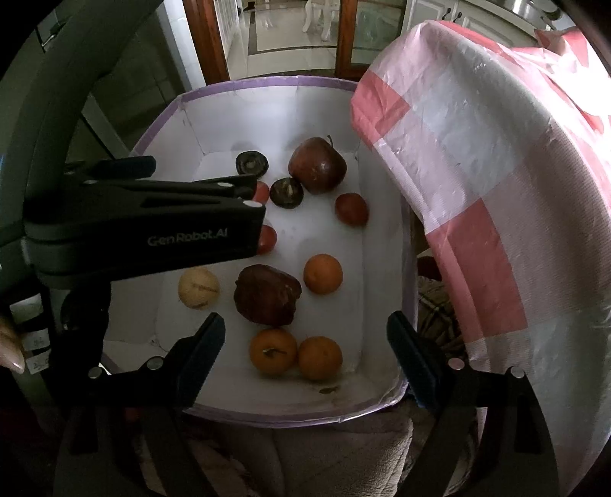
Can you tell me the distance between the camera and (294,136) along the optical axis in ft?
1.007

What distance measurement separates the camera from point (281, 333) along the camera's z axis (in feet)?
0.703

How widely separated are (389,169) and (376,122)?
3.0 cm

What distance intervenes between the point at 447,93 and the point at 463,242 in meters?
0.071

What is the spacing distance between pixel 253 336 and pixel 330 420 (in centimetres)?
14.6

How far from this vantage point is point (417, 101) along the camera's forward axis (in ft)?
0.304

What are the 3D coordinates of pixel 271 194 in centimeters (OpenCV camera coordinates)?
(-4.4, -7.3, 27.9)

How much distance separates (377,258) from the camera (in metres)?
0.216

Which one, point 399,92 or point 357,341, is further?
point 357,341

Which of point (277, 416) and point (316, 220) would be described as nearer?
point (277, 416)

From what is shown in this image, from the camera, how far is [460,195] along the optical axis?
0.284 ft

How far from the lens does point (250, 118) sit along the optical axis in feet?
0.915

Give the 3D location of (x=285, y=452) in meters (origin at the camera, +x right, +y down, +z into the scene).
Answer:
(-0.016, 0.147, 0.128)

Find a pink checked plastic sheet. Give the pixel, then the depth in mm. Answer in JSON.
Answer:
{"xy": [497, 191], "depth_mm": 69}

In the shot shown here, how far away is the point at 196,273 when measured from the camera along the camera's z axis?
22.9cm

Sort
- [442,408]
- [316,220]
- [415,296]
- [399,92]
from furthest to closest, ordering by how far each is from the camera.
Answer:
[316,220] > [415,296] > [399,92] > [442,408]

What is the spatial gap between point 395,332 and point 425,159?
8.3cm

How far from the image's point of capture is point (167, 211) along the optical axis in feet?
0.203
